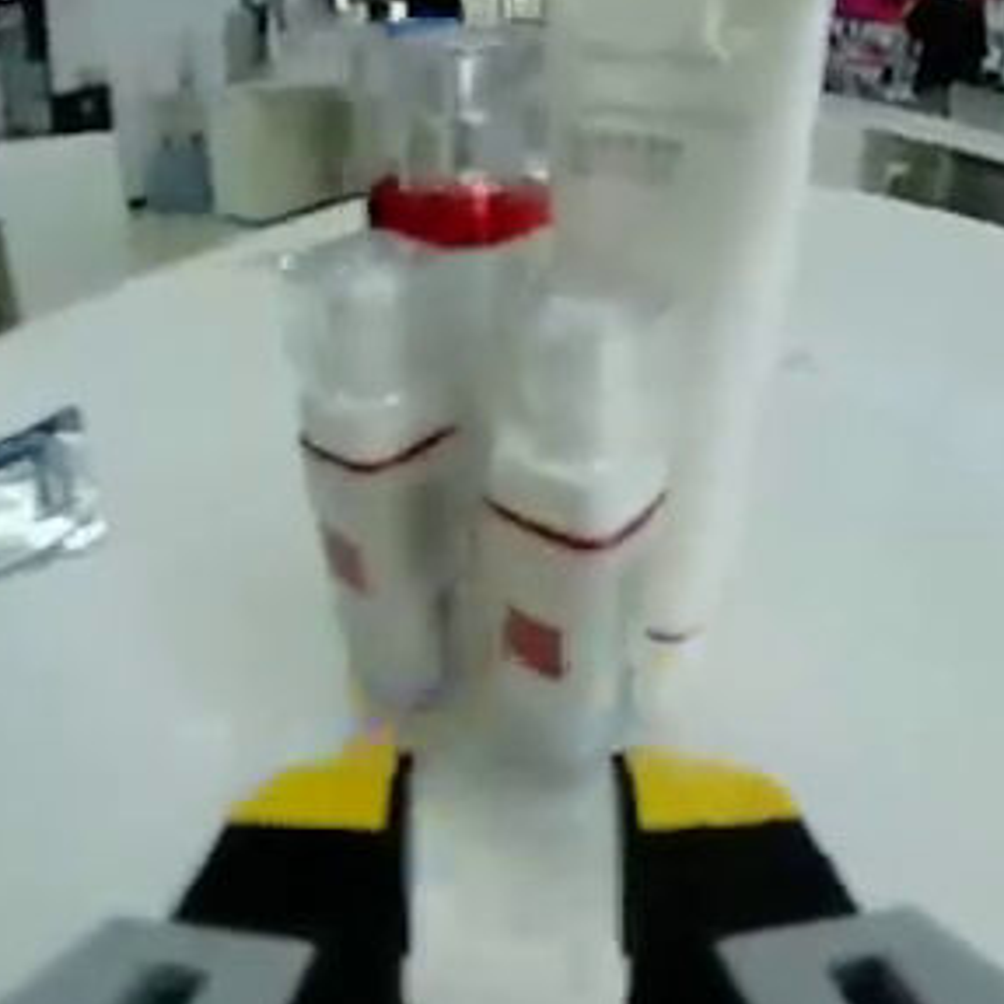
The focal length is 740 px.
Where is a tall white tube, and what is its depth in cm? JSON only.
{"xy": [687, 43], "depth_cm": 10.9}
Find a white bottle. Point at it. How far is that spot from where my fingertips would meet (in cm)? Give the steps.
Where the fingertips would meet: at (576, 727), depth ≈ 12.8 cm
White bottle: at (575, 470), depth ≈ 12.7 cm
Ahead = object depth - fingertip depth = 12.7 - 12.8 = -0.1 cm
Right of the fingertips ≈ -0.1 cm
Down from the fingertips ≈ -4.8 cm
Straight-line distance = sqrt(ahead^2 + right^2 + down^2) = sqrt((-0.1)^2 + (-0.1)^2 + (-4.8)^2) = 4.8 cm
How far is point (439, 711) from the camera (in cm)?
18.7
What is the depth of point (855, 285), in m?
0.496
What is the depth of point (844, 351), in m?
0.390
